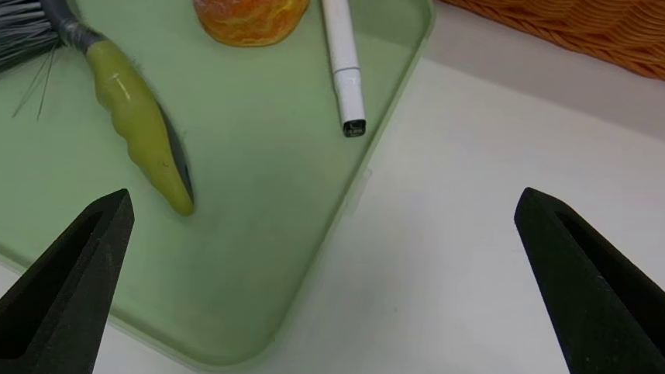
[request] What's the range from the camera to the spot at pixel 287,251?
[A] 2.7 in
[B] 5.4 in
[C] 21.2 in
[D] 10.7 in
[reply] [D] 10.7 in
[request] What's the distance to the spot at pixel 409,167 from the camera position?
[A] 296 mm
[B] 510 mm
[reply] [A] 296 mm
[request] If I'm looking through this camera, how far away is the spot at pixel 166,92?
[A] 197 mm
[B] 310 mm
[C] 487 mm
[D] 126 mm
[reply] [B] 310 mm
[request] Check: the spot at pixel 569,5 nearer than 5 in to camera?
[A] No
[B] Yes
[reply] [A] No
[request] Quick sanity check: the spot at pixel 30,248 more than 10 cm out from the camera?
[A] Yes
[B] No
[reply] [A] Yes
